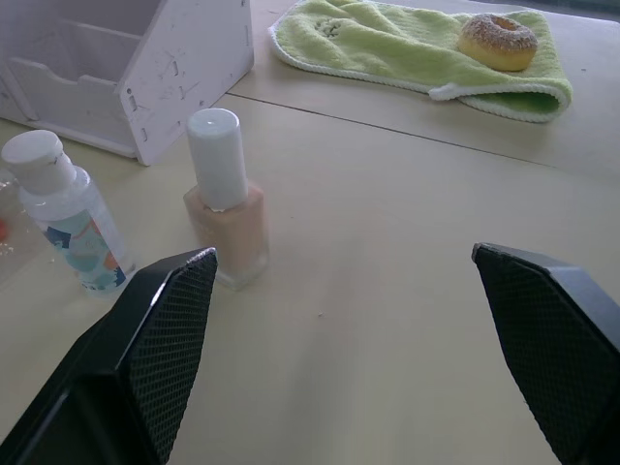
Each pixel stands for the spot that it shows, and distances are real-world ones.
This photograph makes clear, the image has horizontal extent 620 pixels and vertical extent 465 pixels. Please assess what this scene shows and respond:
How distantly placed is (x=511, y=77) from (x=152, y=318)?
39.4cm

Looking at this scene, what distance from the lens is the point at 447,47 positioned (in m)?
0.418

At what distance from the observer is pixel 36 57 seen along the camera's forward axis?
11.98 inches

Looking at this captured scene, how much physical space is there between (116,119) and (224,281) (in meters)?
0.152

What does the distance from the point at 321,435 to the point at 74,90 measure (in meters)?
0.284

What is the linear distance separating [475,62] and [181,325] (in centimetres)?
40.0

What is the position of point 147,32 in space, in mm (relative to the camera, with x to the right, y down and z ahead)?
(-115, -139, 265)

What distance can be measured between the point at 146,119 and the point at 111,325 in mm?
262

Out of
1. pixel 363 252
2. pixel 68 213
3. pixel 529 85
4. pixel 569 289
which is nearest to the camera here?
pixel 569 289

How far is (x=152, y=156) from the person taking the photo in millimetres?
304

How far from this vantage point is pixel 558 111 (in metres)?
0.357

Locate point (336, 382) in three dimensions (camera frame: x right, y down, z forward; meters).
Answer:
(0.013, 0.078, 0.194)

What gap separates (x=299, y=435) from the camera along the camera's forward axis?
176 millimetres

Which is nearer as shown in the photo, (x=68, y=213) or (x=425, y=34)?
(x=68, y=213)

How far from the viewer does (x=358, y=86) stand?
39.2 cm

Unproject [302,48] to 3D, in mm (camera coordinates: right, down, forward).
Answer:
(-9, -200, 421)

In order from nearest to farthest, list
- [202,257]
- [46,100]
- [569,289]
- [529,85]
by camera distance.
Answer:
[569,289] < [202,257] < [46,100] < [529,85]

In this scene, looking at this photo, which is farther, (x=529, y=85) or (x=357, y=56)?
(x=357, y=56)

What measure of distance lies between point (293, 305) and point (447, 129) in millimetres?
230

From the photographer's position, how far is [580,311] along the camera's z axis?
63 millimetres

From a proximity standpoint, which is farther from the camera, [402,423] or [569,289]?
[402,423]

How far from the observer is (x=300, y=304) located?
22.4 cm

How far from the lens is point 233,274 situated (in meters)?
0.226
